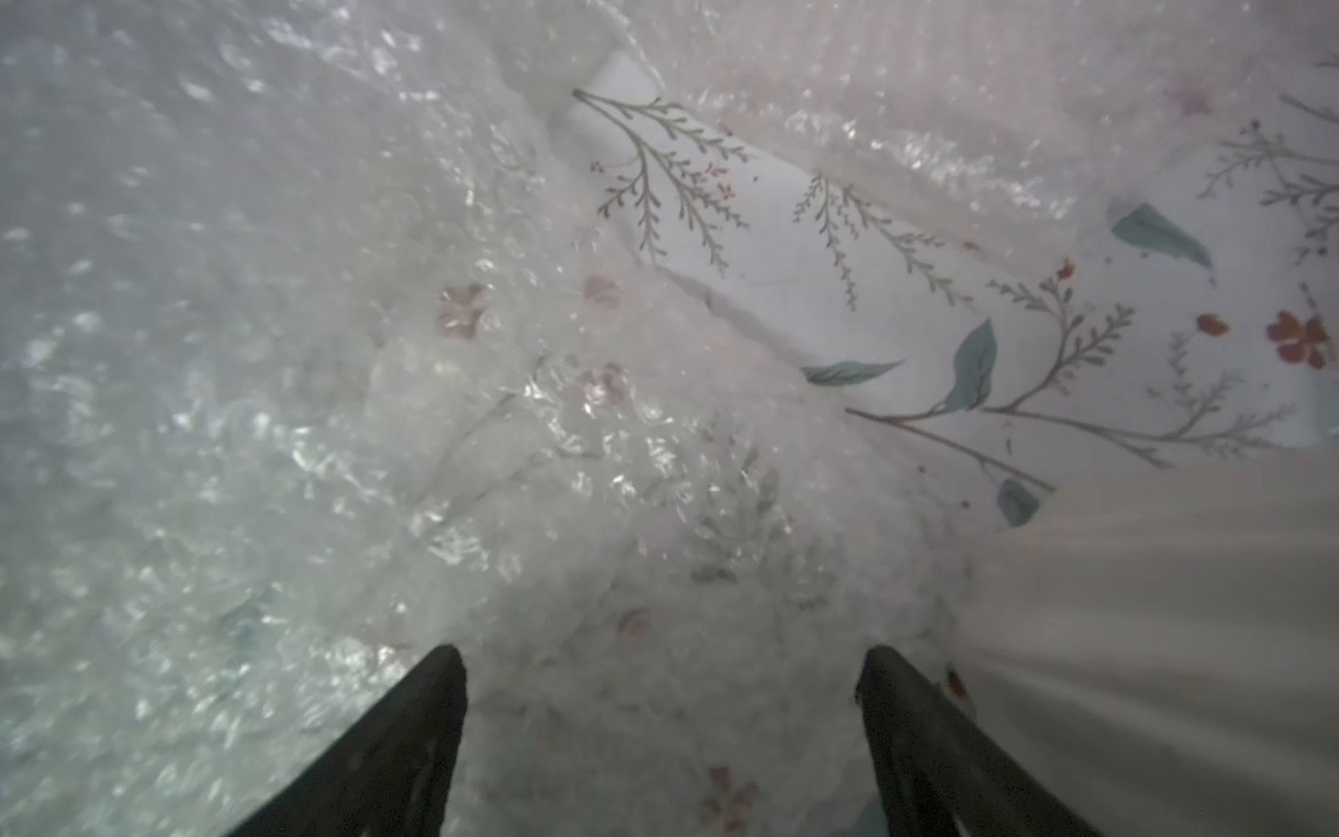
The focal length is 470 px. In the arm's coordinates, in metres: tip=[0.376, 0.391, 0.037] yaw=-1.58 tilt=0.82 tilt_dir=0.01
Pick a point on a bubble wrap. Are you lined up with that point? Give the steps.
Bubble wrap: at (374, 428)
Where the gripper would land if lowered vertically: (668, 668)
Gap right in the image ~ -0.078 m
Gap up in the image ~ 0.052 m
Image right, in the arm's axes = (cos(yaw), sin(yaw)) = (cos(-1.58), sin(-1.58)) = (-0.009, -1.000)
Image up, in the arm's axes = (-sin(yaw), cos(yaw)) = (1.000, -0.009)
Move = gap right * image right + gap up * image up = -0.078 * (-0.009, -1.000) + 0.052 * (1.000, -0.009) = (0.053, 0.078) m
New position = tip + move = (0.376, 0.391) + (0.053, 0.078) = (0.429, 0.469) m
Length of the move = sqrt(0.053**2 + 0.078**2) = 0.094 m
Lined up (within 0.02 m)? 0.094 >= 0.02, so no
